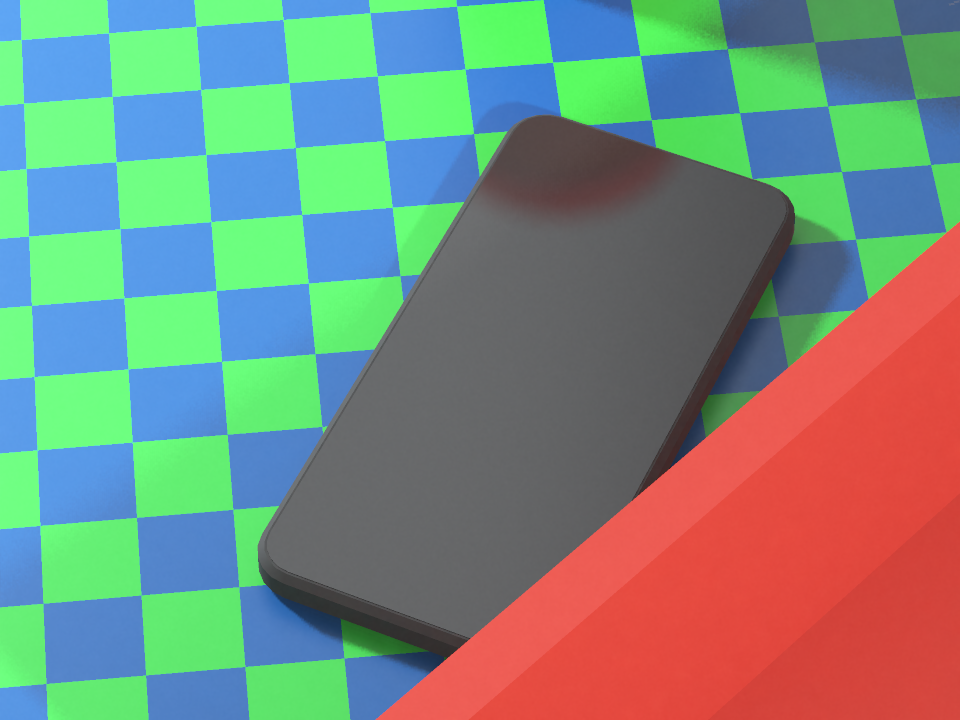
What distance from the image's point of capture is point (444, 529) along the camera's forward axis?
0.846 m

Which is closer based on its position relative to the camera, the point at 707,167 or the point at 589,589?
the point at 589,589

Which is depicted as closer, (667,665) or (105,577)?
(667,665)

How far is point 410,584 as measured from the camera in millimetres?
837

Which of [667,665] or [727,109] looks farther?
[727,109]

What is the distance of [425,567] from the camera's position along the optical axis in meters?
0.839

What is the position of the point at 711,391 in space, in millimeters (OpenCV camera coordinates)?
(50, 7, 879)

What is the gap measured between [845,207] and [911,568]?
10.2cm

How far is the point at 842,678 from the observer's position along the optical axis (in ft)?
2.714

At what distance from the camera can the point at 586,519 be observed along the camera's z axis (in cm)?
84.7

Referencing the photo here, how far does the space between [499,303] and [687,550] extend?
132 mm

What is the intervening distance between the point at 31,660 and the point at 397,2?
0.656 ft

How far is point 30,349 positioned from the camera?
88.8 centimetres

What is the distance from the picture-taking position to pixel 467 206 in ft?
2.960

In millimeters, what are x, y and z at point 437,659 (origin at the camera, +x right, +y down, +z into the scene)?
(-9, 61, 835)

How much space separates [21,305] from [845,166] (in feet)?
0.612

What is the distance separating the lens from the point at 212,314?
0.894 m
